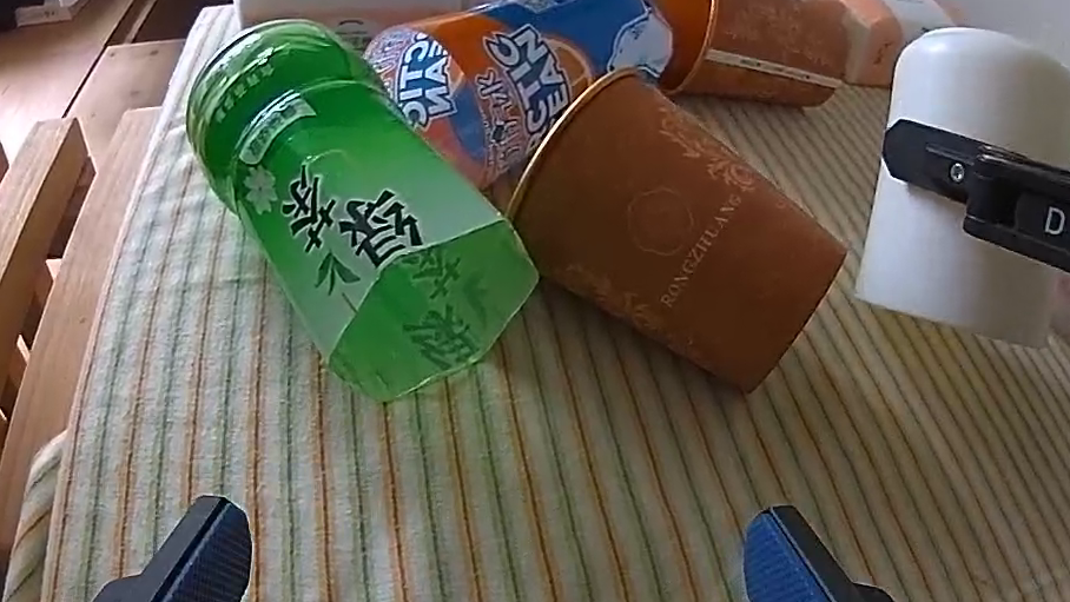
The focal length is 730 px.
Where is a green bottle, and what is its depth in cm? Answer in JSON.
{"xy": [400, 270], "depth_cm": 16.4}
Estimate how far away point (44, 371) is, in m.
0.219
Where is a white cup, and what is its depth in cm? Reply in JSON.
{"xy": [982, 84], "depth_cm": 18.1}
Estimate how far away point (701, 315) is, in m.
0.192
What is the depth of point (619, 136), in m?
0.194
